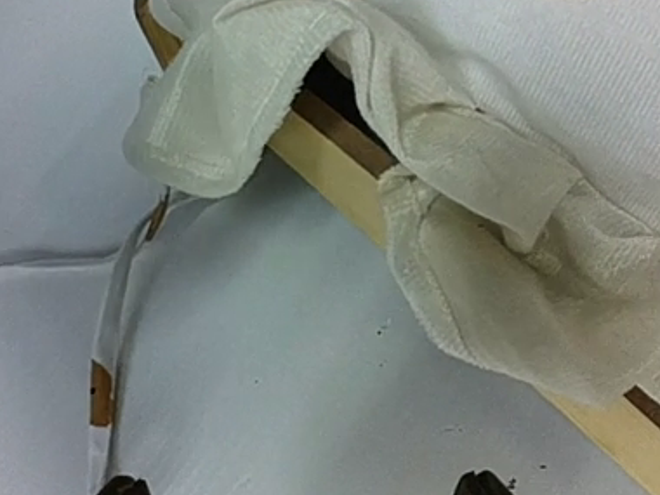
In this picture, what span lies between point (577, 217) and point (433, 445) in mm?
130

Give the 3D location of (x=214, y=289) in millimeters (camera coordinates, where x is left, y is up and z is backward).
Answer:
(54, -20, -277)

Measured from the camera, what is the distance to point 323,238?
28.2 cm

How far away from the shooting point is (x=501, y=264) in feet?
0.522

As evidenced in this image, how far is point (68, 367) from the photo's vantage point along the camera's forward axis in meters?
0.267

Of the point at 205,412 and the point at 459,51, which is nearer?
the point at 459,51

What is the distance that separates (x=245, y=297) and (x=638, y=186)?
7.16 inches

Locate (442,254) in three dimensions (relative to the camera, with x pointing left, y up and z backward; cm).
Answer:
(-3.1, -0.2, -16.4)

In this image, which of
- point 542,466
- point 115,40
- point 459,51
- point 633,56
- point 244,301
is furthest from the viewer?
point 115,40

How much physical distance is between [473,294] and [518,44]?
6.8 cm

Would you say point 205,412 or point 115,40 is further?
point 115,40

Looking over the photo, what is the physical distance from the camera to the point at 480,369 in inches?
9.78

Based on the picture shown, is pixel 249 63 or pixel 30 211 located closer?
pixel 249 63

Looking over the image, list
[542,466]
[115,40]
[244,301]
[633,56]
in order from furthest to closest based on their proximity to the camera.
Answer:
1. [115,40]
2. [244,301]
3. [542,466]
4. [633,56]

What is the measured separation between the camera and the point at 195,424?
252 mm

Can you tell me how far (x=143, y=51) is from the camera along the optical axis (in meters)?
0.346

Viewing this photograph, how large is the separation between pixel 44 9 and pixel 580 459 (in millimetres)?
438

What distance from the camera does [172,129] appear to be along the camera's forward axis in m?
0.172

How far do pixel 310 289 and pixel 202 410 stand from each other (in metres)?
0.073

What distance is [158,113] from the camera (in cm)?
17.2

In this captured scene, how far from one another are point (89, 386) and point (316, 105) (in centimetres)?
17.3

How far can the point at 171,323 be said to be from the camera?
271 mm

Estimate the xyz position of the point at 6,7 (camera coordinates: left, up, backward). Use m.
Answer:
(0.250, 0.182, -0.387)
